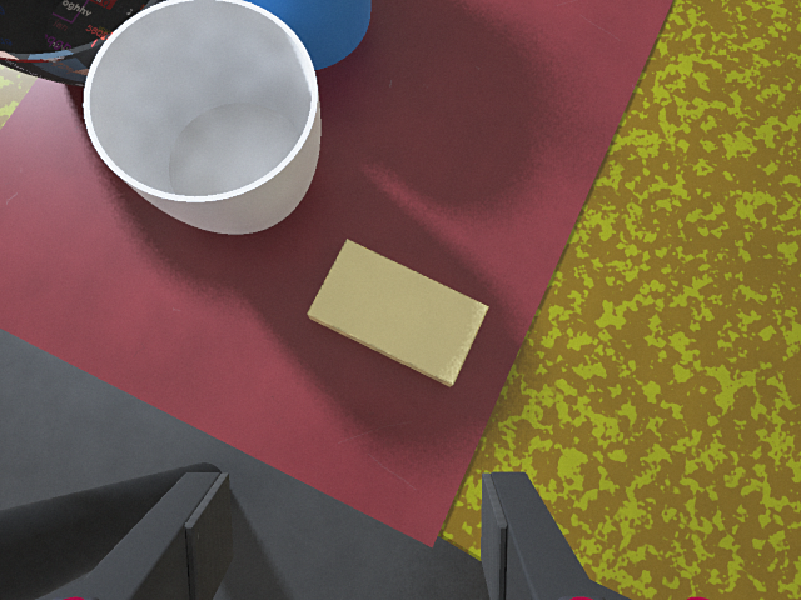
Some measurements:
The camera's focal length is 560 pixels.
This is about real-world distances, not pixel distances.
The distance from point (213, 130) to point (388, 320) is 16.4 centimeters.
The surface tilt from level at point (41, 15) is 60 deg.
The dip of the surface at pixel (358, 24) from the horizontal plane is 90 deg.
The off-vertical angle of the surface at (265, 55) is 6 deg.
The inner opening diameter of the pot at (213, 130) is 10.5 centimeters.
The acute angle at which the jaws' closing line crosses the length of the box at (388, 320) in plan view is 26 deg.
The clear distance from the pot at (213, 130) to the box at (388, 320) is 3.5 centimeters.
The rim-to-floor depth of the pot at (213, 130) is 7.7 centimeters.
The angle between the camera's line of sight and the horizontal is 78 deg.
